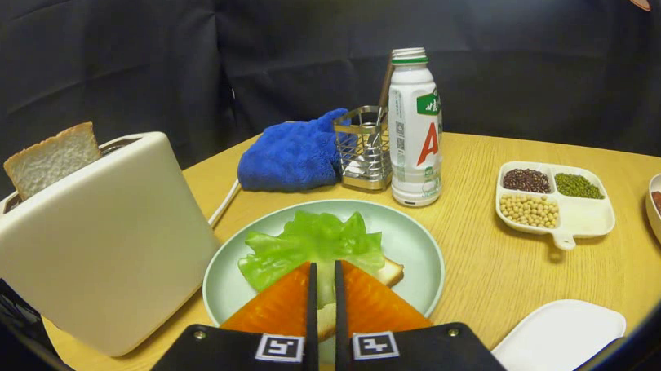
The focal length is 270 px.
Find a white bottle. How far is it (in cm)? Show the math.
Location: (415, 129)
Endpoints: (388, 127), (441, 126)
Span in pixels = √((441 − 388)² + (127 − 126)²) = 53 px
True span ≈ 5.3 cm
Depth = focal length × true span / span in pixels = 270 × 5.3 / 53 = 27.0 cm
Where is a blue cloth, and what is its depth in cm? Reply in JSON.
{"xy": [291, 153], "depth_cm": 37.0}
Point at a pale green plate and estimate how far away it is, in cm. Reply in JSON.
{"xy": [422, 255], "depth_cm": 19.5}
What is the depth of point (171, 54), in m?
0.72
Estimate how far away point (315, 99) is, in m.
0.69
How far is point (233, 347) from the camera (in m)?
0.06
